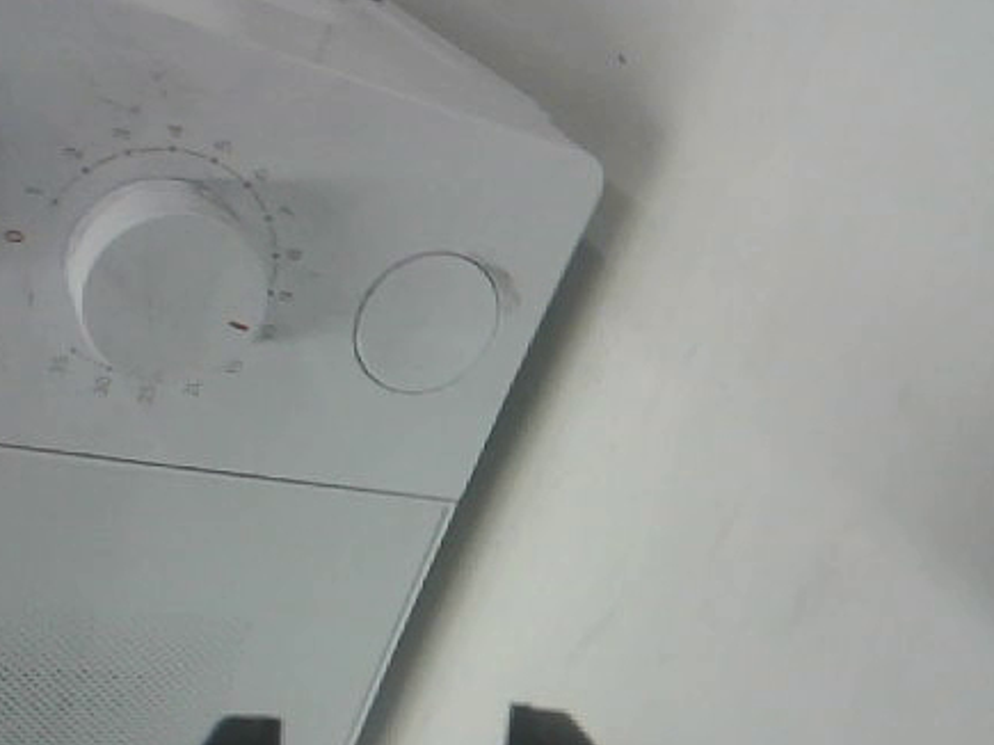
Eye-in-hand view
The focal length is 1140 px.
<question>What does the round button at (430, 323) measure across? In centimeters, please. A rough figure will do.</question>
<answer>3 cm.</answer>
